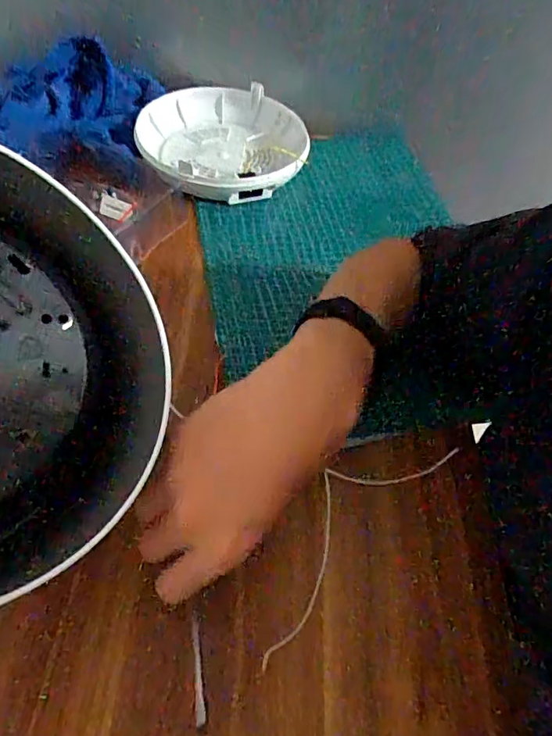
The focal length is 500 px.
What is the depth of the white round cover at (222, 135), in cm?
60.9
